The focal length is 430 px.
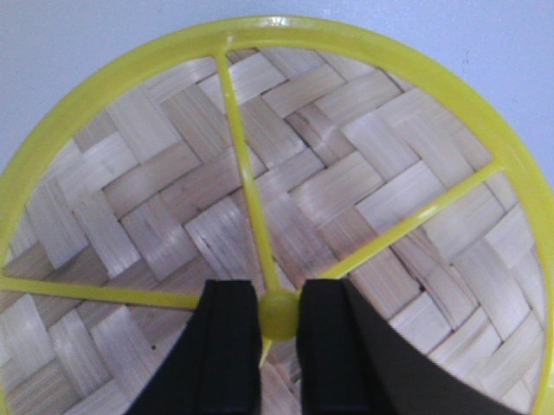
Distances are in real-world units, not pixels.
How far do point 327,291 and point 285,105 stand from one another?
0.082 m

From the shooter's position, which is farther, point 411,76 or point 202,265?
point 411,76

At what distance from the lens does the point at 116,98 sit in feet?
0.527

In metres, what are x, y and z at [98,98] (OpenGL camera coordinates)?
(-0.065, 0.037, -0.158)

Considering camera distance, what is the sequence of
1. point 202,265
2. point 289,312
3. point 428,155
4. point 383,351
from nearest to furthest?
point 383,351
point 289,312
point 202,265
point 428,155

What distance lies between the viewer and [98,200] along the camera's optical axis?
0.485ft

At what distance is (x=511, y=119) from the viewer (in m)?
0.262

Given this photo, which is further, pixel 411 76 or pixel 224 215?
pixel 411 76

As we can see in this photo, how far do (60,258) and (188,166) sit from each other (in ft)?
0.171

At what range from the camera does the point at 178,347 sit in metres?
0.087

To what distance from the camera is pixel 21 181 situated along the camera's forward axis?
150 mm

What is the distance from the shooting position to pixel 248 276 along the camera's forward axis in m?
0.138

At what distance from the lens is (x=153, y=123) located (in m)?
0.157

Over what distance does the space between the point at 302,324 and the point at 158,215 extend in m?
0.068

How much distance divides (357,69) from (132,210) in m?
0.103

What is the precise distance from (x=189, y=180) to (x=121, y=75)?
49 mm

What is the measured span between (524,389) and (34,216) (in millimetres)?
177

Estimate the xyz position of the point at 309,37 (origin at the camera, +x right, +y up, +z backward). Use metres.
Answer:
(0.014, 0.065, -0.174)

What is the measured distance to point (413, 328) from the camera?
137 mm

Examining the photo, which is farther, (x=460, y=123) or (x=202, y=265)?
(x=460, y=123)

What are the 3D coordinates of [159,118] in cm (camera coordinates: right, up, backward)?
(-4.2, 2.9, -15.8)

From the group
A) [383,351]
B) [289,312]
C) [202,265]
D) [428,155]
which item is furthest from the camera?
[428,155]

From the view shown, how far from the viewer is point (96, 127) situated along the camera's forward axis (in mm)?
157
